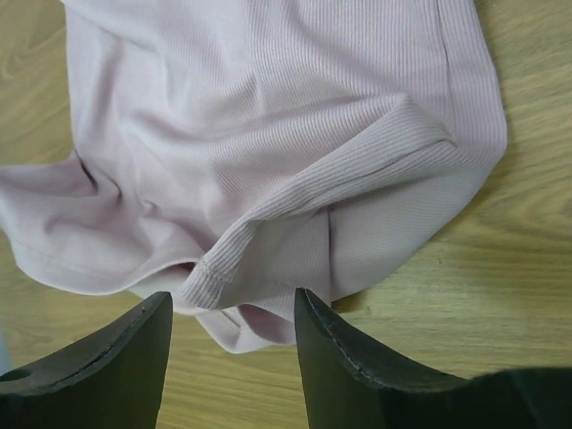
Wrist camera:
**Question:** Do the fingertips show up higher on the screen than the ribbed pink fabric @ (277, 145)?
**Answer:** no

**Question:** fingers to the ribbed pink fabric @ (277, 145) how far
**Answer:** 3.1 inches

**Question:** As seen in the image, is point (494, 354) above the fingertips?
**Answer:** no

